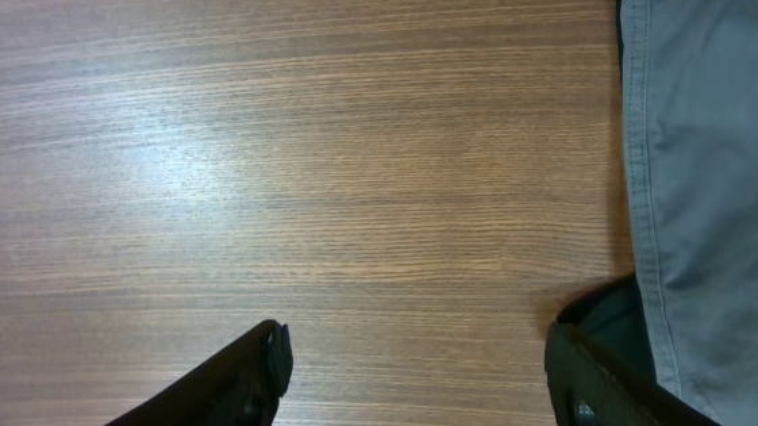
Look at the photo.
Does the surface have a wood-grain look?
Yes, it does.

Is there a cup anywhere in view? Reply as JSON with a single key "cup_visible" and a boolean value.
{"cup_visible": false}

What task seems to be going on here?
Probably handling or folding cloth

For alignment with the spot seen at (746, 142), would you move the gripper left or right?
Right.

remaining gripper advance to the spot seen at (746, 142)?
Around 17.8 cm.

